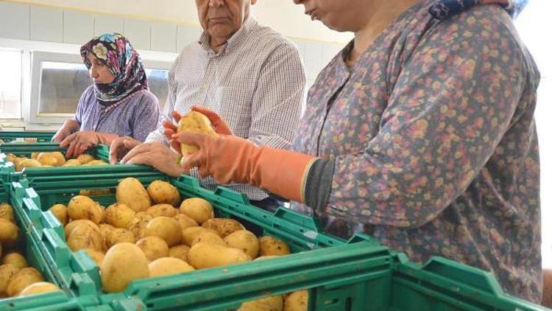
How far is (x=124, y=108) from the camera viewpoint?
2.56 meters

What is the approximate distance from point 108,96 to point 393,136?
216 centimetres

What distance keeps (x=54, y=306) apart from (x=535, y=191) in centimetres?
80

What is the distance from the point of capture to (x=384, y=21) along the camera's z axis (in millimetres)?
973

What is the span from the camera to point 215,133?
1.18 metres

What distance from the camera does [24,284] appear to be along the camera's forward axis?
0.84 meters

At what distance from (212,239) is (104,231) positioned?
25 cm

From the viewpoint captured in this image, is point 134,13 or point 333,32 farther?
point 333,32

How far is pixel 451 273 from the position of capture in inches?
24.9

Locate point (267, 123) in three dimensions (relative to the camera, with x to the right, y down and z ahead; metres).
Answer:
(-0.03, -0.10, 1.59)

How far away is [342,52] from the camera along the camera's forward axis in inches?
42.9

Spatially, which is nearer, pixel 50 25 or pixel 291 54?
pixel 291 54

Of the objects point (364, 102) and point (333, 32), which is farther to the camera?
point (333, 32)

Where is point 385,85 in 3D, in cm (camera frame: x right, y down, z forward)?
(20, -13, 88)

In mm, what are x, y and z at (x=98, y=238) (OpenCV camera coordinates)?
(-365, 170, 1004)

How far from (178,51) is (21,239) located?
3.23m

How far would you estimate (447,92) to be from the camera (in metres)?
0.73

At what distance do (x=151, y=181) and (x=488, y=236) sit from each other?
94cm

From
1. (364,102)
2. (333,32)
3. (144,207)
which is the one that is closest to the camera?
(364,102)

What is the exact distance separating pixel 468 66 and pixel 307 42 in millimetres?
4111

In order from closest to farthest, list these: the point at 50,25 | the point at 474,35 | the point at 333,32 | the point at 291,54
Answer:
1. the point at 474,35
2. the point at 291,54
3. the point at 50,25
4. the point at 333,32

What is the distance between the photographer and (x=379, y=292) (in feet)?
2.26

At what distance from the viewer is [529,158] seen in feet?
2.89
